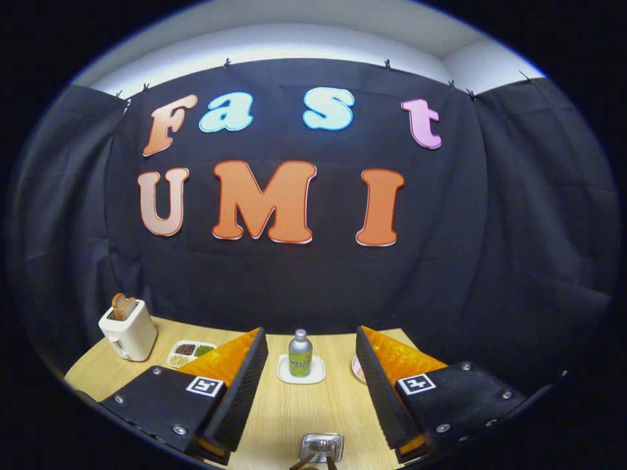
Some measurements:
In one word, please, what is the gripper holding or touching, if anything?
Nothing
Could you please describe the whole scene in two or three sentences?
A wooden table stands in front of a black curtain decorated with large colourful letters that spell "Fast UMI". On the table are a white toaster with bread in it, a sectioned white dish with small food-like pieces, and a green and grey bottle on a white dish. Two black and orange gripper fingers reach in from the lower left and right.
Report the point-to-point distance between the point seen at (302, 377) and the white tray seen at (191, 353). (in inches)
14.2 inches
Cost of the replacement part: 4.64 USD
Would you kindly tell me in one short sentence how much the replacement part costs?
The replacement part costs 4.64 USD.
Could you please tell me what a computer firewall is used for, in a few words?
Blocking unwanted network traffic
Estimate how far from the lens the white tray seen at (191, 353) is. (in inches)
19.4 inches
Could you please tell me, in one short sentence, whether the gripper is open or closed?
The gripper is open.
